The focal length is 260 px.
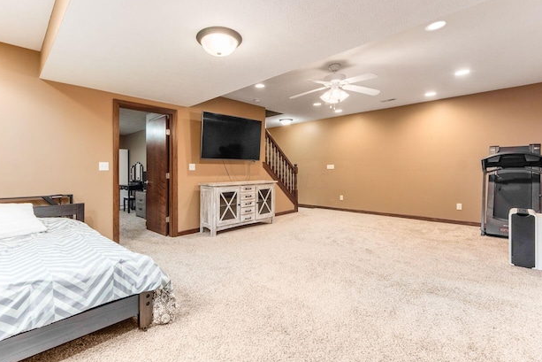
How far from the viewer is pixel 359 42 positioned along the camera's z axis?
2.25m

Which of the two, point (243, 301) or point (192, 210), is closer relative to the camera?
point (243, 301)

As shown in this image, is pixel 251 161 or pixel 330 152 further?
pixel 330 152

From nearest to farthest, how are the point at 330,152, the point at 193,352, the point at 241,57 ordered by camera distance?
the point at 193,352 → the point at 241,57 → the point at 330,152

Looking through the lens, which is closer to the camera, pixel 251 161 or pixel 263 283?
pixel 263 283

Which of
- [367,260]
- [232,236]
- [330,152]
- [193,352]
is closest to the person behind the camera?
[193,352]

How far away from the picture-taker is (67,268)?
1.51 meters

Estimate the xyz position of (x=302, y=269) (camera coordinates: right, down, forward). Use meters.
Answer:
(0.35, 0.97, 2.82)

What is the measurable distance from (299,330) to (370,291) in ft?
2.93

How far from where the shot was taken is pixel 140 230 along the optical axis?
4.73 metres

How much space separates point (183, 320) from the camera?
186 cm

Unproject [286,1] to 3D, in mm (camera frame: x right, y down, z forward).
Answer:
(106, -1188, 1702)

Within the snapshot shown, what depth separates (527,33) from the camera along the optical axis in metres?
2.73

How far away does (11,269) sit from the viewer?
58.1 inches

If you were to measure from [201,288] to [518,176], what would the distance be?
5.09m

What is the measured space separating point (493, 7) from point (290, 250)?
128 inches

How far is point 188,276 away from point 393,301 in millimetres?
1914

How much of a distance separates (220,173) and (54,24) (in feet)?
10.1

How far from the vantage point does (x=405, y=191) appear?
578 centimetres

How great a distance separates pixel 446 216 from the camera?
17.3 ft

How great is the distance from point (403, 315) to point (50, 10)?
12.9 ft

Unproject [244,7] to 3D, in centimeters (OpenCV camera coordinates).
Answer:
(-18, -119, 177)

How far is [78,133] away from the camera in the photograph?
3323 mm
